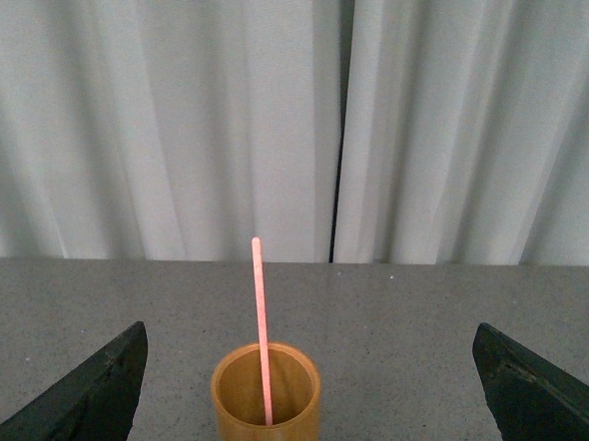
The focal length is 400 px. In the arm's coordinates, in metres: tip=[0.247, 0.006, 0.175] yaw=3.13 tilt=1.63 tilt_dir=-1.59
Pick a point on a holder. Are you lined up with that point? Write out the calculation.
Holder: pixel (266, 411)
Going straight down, the gripper lands: below the image
Error right in the image: about -0.017 m
Error up in the image: about 0.145 m
Image right, in the arm's axes = (cos(yaw), sin(yaw)) = (cos(3.13), sin(3.13)) = (-1.000, 0.012)
Image up, in the arm's axes = (-sin(yaw), cos(yaw)) = (-0.012, -1.000)
Move = error right * image right + error up * image up = -0.017 * (-1.000, 0.012) + 0.145 * (-0.012, -1.000) = (0.015, -0.145) m
Target = tip + move = (0.247, 0.006) + (0.015, -0.145) = (0.262, -0.139) m
Length of the move = sqrt(0.015^2 + (-0.145)^2) = 0.146 m
Lined up (within 0.02 m)? 0.146 >= 0.02, so no
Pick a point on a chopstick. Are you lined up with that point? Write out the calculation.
Chopstick: pixel (262, 329)
Going straight down, the gripper lands: below the image
Error right in the image: about -0.018 m
Error up in the image: about 0.166 m
Image right, in the arm's axes = (cos(yaw), sin(yaw)) = (cos(3.13), sin(3.13)) = (-1.000, 0.012)
Image up, in the arm's axes = (-sin(yaw), cos(yaw)) = (-0.012, -1.000)
Move = error right * image right + error up * image up = -0.018 * (-1.000, 0.012) + 0.166 * (-0.012, -1.000) = (0.016, -0.166) m
Target = tip + move = (0.247, 0.006) + (0.016, -0.166) = (0.263, -0.160) m
Length of the move = sqrt(0.016^2 + (-0.166)^2) = 0.167 m
Lined up (within 0.02 m)? 0.167 >= 0.02, so no
